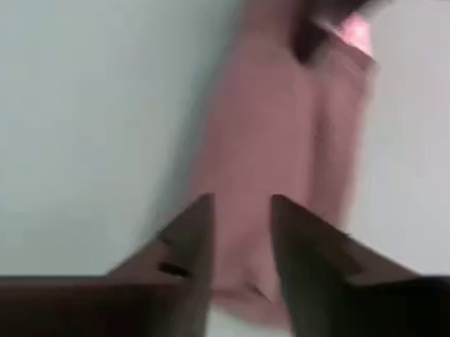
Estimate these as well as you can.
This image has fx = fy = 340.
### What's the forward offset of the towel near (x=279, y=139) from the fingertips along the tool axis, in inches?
5.6

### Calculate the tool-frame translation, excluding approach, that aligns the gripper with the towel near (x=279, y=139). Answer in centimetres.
right: 4.2 and down: 2.4

